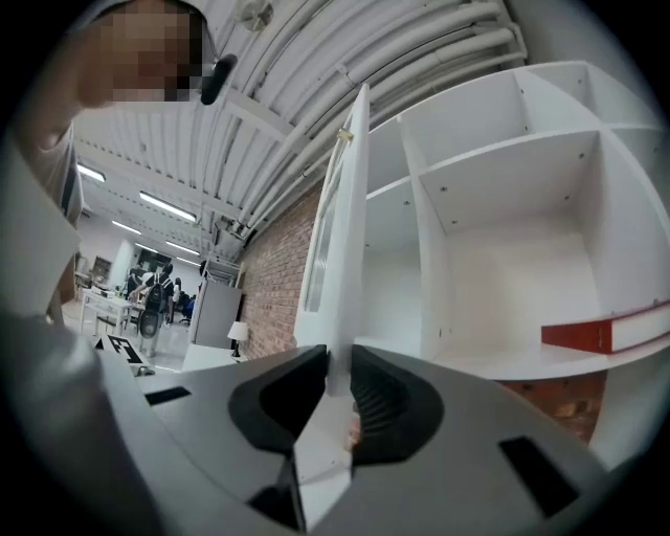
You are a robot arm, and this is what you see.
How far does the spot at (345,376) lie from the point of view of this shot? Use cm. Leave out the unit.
10.4

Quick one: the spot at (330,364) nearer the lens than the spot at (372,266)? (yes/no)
yes

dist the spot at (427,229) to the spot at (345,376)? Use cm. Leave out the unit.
22.1

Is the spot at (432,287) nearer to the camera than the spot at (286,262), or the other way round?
spot at (432,287)

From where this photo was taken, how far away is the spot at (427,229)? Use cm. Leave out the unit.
21.7

